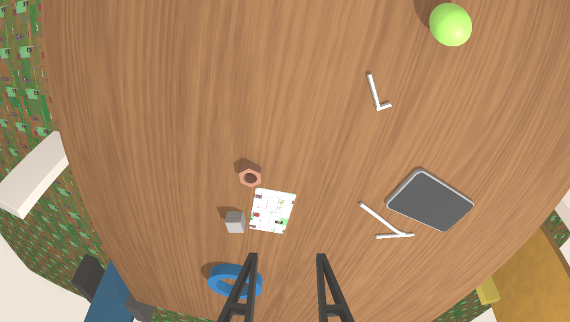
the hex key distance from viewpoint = 254 mm
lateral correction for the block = Left
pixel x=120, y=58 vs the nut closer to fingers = The nut
